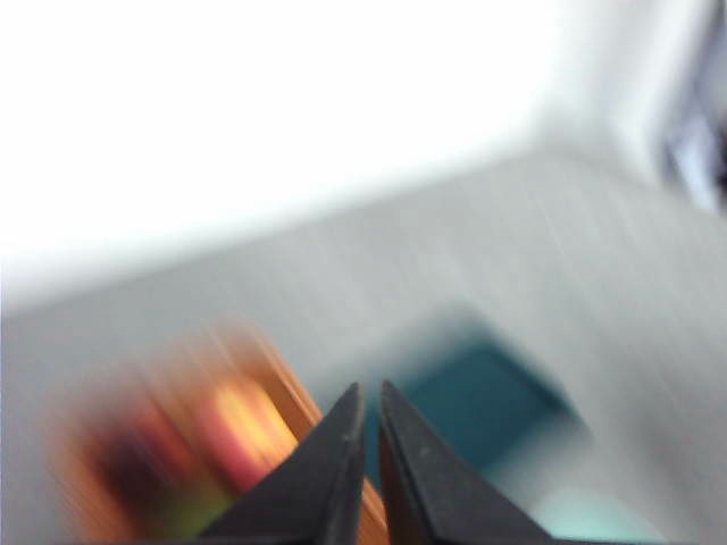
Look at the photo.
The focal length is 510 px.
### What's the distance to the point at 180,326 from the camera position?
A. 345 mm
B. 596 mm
B. 596 mm

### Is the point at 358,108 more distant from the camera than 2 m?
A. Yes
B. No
B. No

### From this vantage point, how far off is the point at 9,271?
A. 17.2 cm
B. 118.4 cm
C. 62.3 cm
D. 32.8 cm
C. 62.3 cm

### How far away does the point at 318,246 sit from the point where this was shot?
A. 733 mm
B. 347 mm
A. 733 mm

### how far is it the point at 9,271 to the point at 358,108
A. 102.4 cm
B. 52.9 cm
B. 52.9 cm

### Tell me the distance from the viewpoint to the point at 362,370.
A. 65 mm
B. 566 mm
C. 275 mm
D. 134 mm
B. 566 mm

